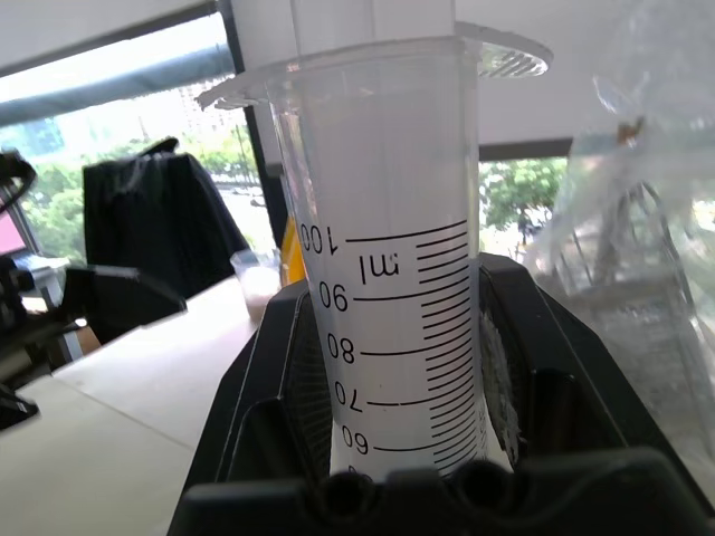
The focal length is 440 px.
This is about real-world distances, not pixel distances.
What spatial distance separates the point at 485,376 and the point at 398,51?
6.1cm

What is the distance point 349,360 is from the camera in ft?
0.26

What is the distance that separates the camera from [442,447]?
0.09 meters

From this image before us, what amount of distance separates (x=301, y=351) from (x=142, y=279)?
0.17 metres

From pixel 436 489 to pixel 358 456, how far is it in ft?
0.10

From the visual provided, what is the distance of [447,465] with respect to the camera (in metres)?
0.09

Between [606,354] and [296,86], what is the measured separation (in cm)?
6.1

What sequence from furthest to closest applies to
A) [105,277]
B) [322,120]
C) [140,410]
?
[140,410] > [105,277] > [322,120]

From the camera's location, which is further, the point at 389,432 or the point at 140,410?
the point at 140,410

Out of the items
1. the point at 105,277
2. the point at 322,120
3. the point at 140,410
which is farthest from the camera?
the point at 140,410

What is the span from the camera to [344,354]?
80 mm

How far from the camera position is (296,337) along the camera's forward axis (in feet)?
0.24

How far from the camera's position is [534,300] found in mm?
70

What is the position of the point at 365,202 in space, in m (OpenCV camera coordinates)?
(0.002, -0.010, 0.070)

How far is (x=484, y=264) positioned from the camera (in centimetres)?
8.2

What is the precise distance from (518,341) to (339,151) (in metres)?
0.04

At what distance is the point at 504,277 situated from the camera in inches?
3.02

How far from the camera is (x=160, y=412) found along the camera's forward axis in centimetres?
47.7

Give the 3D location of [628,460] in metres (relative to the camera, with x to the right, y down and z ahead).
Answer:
(0.035, 0.024, 0.055)

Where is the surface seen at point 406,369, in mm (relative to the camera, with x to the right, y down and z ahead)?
(9, 18, 78)

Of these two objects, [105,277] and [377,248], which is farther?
[105,277]

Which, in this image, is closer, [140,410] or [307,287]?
[307,287]
